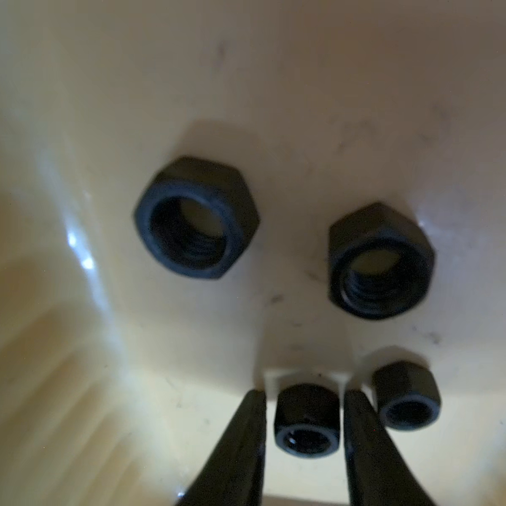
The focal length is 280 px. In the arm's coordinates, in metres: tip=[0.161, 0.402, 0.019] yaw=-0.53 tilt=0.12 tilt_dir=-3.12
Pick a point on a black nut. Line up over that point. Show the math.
Black nut: at (306, 424)
Going straight down, the gripper lands at: (295, 410)
Error right in the picture ≈ 0.004 m
Error up in the picture ≈ 0.009 m, after correcting for the viewing angle (in raw pixels, the point is below the landing spot)
Picture right, in the arm's axes = (cos(yaw), sin(yaw)) = (cos(-0.53), sin(-0.53)) = (0.863, -0.506)
Picture up, in the arm's axes = (-sin(yaw), cos(yaw)) = (0.506, 0.863)
Move = error right * picture right + error up * picture up = 0.004 * (0.863, -0.506) + 0.009 * (0.506, 0.863) = (0.008, 0.006) m
Goal = tip + move = (0.161, 0.402) + (0.008, 0.006) = (0.169, 0.408) m
Length of the move = sqrt(0.008^2 + 0.006^2) = 0.010 m
Already lined up (within 0.02 m)? 0.010 < 0.02, so yes
